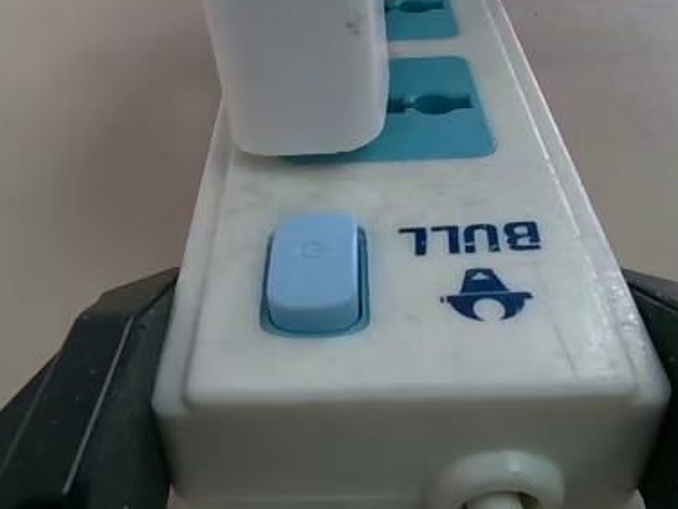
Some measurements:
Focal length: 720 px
<question>In a left-right flipped copy of this picture, which side would the power strip be on relative to the pale blue switch, left or right?</question>
<answer>Left.</answer>
<question>Turn this picture through a full turn: is the power strip then on the left or right of it?</question>
<answer>Right.</answer>
